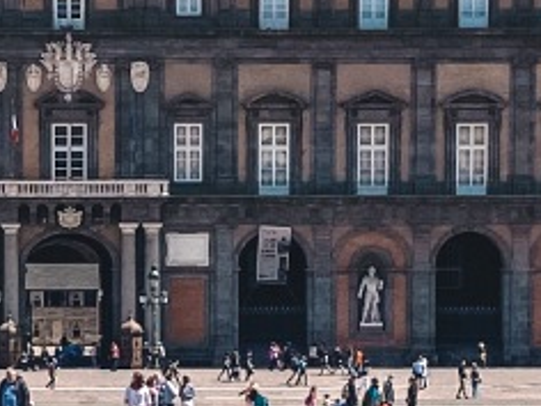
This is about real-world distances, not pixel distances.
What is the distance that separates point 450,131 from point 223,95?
293 inches

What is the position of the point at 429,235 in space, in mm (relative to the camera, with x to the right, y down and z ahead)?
(5153, 1037, 68477)

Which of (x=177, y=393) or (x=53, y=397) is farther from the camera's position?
(x=53, y=397)

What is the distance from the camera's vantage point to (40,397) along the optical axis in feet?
181

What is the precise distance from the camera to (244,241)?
6835 cm

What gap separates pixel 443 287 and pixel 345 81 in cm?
796

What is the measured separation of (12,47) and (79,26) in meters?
2.24

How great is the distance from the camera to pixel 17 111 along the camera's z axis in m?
67.6

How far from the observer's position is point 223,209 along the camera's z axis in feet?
223

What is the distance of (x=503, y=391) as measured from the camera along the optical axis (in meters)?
58.5

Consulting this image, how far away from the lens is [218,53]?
67856 mm

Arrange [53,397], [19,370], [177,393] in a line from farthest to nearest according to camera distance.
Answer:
1. [19,370]
2. [53,397]
3. [177,393]

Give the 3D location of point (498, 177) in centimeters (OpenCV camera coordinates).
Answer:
(738, -82, 6852)

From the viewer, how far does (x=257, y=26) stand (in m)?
67.9

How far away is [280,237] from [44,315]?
8256 millimetres

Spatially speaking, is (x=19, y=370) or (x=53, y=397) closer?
(x=53, y=397)

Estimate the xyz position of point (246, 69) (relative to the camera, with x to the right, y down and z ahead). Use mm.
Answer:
(-776, -4289, 67955)

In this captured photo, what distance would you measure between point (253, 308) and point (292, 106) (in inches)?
270

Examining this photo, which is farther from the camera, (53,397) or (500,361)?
(500,361)

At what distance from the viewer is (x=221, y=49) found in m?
67.8

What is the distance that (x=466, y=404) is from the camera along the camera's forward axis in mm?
53709

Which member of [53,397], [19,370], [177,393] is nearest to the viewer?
[177,393]

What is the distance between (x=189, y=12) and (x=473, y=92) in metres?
9.53
